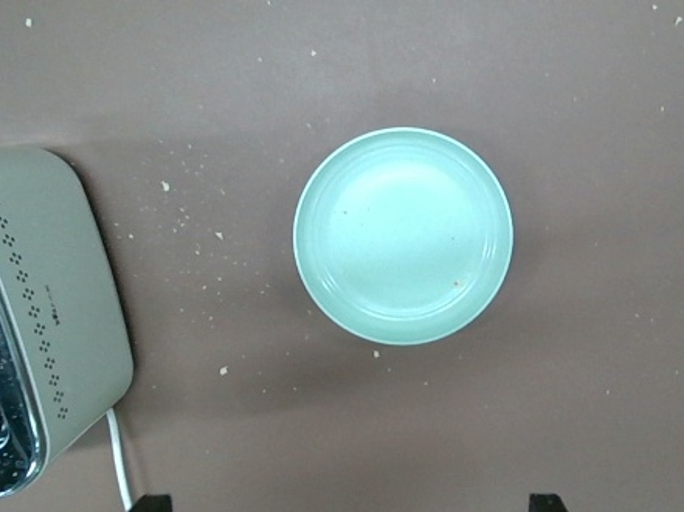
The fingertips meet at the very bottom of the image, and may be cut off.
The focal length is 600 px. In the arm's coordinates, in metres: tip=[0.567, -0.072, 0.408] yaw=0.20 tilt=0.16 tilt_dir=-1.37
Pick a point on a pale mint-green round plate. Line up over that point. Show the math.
Pale mint-green round plate: at (402, 225)
Where the gripper would land: (379, 239)
Offset right in the picture ≈ 0.022 m
Offset up in the picture ≈ 0.013 m
Picture right, in the arm's axes = (cos(yaw), sin(yaw)) = (cos(0.20), sin(0.20)) = (0.980, 0.199)
Picture up, in the arm's axes = (-sin(yaw), cos(yaw)) = (-0.199, 0.980)
Move = offset right × picture right + offset up × picture up = 0.022 × (0.980, 0.199) + 0.013 × (-0.199, 0.980) = (0.019, 0.017) m
New position = tip + move = (0.567, -0.072) + (0.019, 0.017) = (0.586, -0.055) m
Distance to move = √(0.019² + 0.017²) = 0.025 m
Lined up to begin with (within 0.02 m)? 0.025 ≥ 0.02, so no
